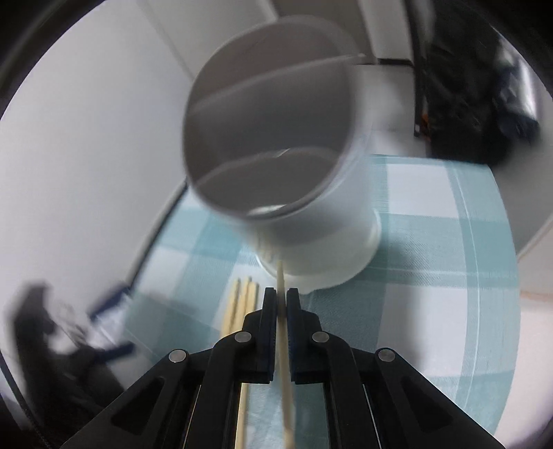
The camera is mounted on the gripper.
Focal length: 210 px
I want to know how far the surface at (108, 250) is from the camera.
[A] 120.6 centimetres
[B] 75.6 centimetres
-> [B] 75.6 centimetres
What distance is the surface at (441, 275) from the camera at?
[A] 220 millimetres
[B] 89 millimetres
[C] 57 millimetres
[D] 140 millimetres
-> [D] 140 millimetres
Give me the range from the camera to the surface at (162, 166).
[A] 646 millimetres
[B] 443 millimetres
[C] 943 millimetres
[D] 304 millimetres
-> [C] 943 millimetres
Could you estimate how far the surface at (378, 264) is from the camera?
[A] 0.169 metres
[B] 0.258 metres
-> [A] 0.169 metres
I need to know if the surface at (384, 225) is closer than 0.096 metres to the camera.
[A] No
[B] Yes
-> [A] No
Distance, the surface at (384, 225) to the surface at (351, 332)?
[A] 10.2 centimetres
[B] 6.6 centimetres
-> [A] 10.2 centimetres
